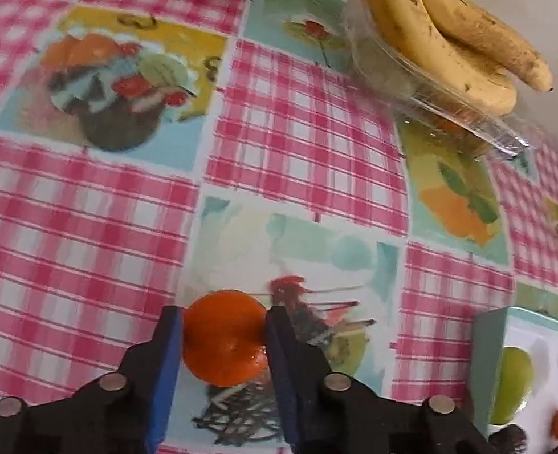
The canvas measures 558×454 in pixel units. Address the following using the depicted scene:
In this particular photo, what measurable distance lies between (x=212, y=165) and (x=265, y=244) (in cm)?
4.8

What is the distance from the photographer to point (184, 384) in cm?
13.6

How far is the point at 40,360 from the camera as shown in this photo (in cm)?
11.5

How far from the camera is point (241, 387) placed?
145mm

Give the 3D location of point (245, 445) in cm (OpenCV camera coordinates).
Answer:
(-1.1, 9.9, 13.6)

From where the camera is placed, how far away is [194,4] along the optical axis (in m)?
0.219

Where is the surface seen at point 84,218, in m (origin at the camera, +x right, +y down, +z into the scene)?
(-0.088, -0.004, 0.141)

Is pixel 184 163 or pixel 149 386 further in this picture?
pixel 184 163

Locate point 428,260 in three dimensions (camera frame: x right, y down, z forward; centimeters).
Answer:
(9.4, 2.0, 20.4)

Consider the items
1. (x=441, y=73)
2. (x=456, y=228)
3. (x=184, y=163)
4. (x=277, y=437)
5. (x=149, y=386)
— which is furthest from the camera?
(x=456, y=228)

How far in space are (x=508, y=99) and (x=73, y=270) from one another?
31.3 centimetres

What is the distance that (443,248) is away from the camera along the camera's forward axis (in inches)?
8.32

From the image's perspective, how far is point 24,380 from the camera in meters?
0.108

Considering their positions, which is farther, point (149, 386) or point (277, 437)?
point (277, 437)

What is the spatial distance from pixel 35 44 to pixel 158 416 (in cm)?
21.6

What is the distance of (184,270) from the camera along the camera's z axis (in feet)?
0.497

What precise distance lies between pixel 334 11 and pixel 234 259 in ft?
0.840

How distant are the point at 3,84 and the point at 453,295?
30.4 cm

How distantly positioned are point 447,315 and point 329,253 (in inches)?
3.72

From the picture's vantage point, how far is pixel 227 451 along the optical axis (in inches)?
5.20

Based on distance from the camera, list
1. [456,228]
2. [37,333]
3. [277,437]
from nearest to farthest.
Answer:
[37,333], [277,437], [456,228]

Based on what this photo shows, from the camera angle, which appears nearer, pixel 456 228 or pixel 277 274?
pixel 277 274

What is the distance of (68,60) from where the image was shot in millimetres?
160
